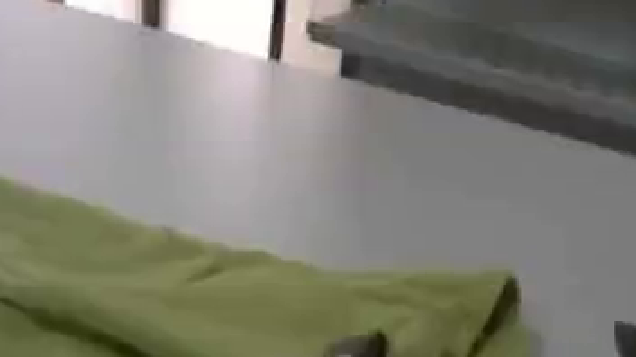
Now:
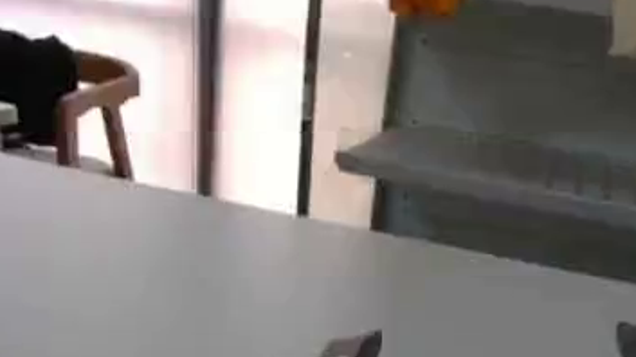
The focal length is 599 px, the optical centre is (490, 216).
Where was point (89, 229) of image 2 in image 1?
[80, 53]
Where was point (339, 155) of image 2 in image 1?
[311, 26]
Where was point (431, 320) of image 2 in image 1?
[438, 160]
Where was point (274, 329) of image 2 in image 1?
[293, 152]
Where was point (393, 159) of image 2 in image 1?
[365, 34]
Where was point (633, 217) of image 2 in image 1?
[602, 109]
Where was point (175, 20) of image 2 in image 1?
out of view
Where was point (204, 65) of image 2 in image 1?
out of view
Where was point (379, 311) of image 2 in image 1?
[388, 148]
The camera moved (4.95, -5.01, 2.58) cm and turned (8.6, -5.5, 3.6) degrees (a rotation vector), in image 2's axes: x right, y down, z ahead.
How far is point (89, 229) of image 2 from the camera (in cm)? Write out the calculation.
Same point in image 1: (80, 53)
Lens distortion: small
With the camera's turn undone = (80, 53) rotated by (-8.6, 5.5, -3.6) degrees = (162, 175)
Parallax in x = 162 - 89 = 73 px
Pixels from centre = 162 - 490 = -328 px
Depth = (focal length · move right - pixels from centre · move ahead) / parallax = (599 · 4.95 - (-328) · 2.58) / 73 = (2965.05 - (-846.24)) / 73 = 3811.29 / 73 = 52.2 cm
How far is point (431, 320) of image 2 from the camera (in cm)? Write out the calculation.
Same point in image 1: (438, 160)
Lens distortion: small
With the camera's turn undone = (438, 160) rotated by (-8.6, 5.5, -3.6) degrees = (495, 252)
Parallax in y = 252 - 320 = -68 px
Pixels from centre = 252 - 216 = 36 px
Depth = (focal length · move down - pixels from centre · move ahead) / parallax = (599 · (-5.01) - 36 · 2.58) / (-68) = (-3000.99 - 92.88) / (-68) = -3093.87 / (-68) = 45.5 cm
